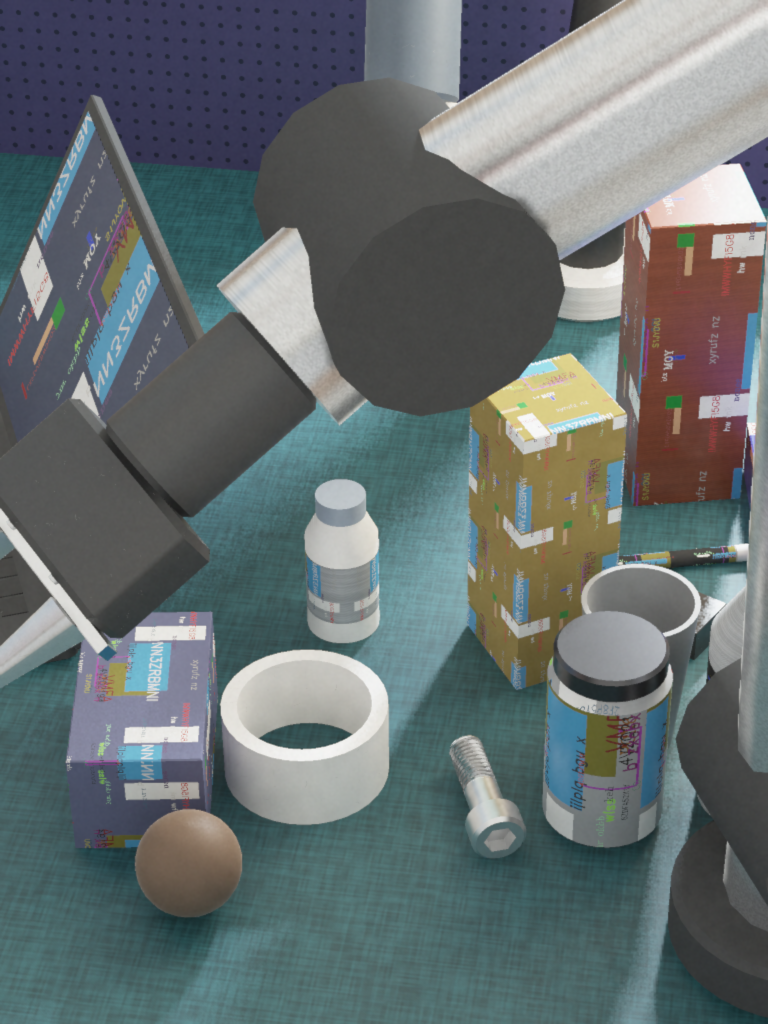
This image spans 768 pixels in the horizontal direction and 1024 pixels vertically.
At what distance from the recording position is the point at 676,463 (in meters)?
1.594

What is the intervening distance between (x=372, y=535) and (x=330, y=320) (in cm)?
50.9

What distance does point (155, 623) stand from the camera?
141.8 cm

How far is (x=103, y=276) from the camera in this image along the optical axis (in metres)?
1.564

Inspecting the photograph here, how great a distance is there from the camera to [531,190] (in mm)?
978

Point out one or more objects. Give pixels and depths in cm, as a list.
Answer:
- box [143, 729]: 134.5 cm

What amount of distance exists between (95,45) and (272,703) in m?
0.707

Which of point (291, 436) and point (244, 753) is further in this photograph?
point (291, 436)

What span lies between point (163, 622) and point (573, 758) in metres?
0.256

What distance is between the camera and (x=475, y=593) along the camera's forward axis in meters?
1.489

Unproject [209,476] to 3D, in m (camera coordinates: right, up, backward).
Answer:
(-0.071, 0.014, -1.009)

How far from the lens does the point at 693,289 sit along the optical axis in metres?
1.515

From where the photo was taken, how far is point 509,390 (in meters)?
1.398

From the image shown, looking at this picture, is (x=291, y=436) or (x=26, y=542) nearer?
(x=26, y=542)

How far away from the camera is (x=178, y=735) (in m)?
1.341

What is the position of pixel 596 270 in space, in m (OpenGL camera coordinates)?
(0.153, 0.174, -1.780)

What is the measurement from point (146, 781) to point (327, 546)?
0.667 ft

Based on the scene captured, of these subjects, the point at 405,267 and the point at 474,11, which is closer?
the point at 405,267
